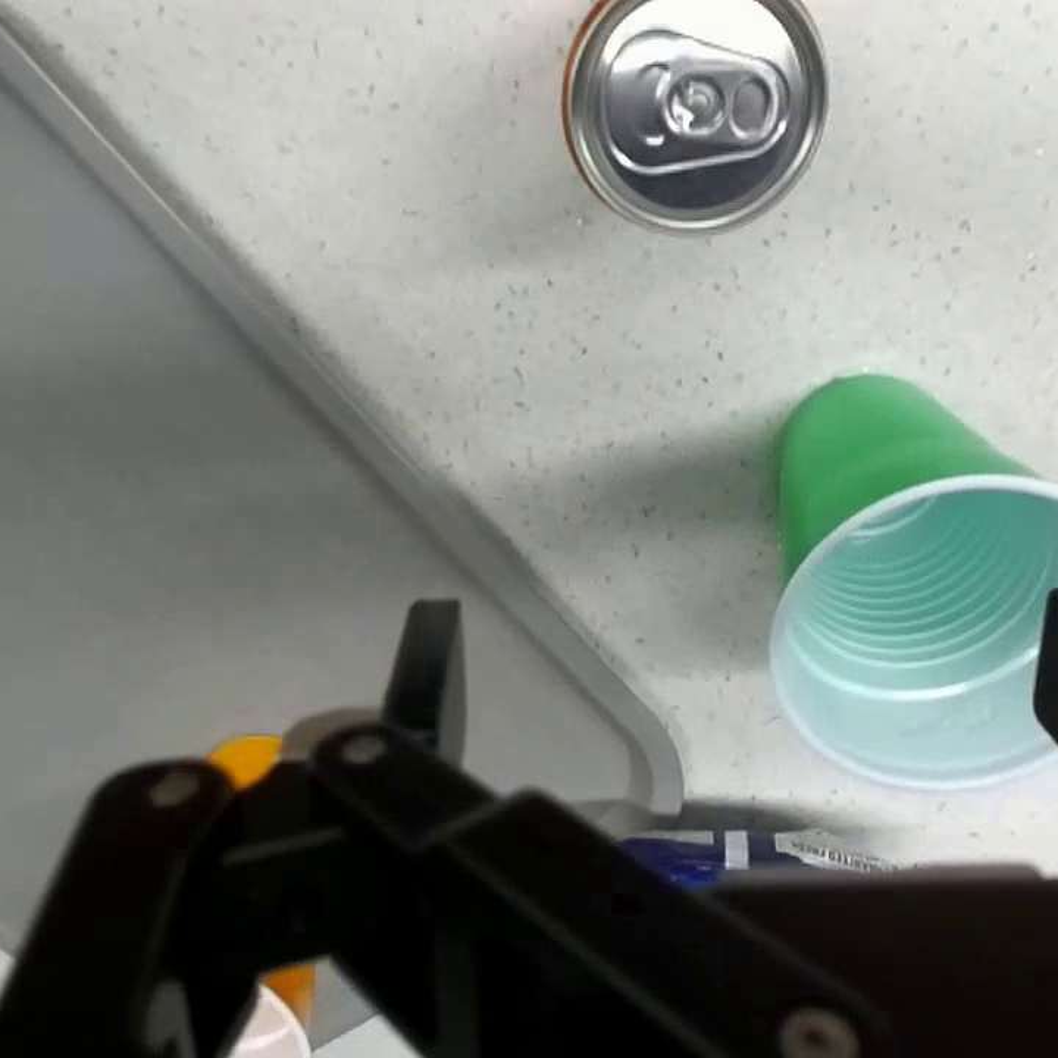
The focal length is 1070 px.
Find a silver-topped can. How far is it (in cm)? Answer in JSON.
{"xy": [694, 112], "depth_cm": 22.4}
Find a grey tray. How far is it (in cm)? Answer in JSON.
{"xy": [28, 538], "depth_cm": 39.7}
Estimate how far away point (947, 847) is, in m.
0.445
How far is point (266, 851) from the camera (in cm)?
10.3
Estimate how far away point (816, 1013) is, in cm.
7.0
